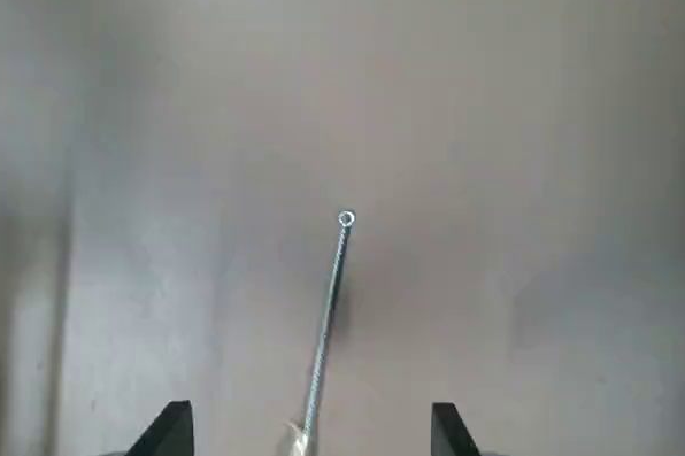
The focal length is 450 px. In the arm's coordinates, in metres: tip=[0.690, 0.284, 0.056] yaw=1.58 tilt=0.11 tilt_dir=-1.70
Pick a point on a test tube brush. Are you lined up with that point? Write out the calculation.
Test tube brush: pixel (326, 310)
Going straight down, the gripper lands at: (332, 364)
Offset right in the image: about -0.002 m
Offset up in the image: about 0.025 m
Image right, in the arm's axes = (cos(yaw), sin(yaw)) = (cos(1.58), sin(1.58)) = (-0.009, 1.000)
Image up, in the arm's axes = (-sin(yaw), cos(yaw)) = (-1.000, -0.009)
Move = offset right * image right + offset up * image up = -0.002 * (-0.009, 1.000) + 0.025 * (-1.000, -0.009) = (-0.025, -0.002) m
Goal = tip + move = (0.690, 0.284) + (-0.025, -0.002) = (0.665, 0.282) m
Distance to move = sqrt((-0.025)^2 + (-0.002)^2) = 0.025 m
Lined up (within 0.02 m)? 0.025 >= 0.02, so no
